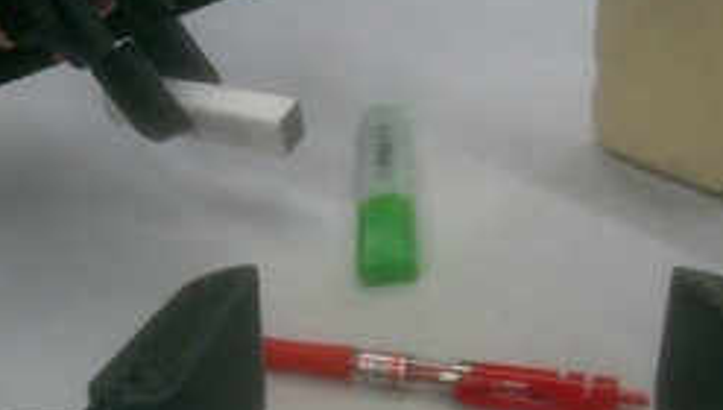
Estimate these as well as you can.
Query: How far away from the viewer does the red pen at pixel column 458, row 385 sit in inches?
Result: 7.7 inches.
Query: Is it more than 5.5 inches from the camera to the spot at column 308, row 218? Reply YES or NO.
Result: YES.
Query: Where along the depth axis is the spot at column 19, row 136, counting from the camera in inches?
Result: 16.0 inches.
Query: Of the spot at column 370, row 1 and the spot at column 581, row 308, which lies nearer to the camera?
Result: The spot at column 581, row 308.
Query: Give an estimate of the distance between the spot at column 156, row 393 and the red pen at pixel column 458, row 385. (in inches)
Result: 5.7 inches.
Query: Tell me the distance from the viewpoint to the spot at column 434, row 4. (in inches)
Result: 18.2 inches.
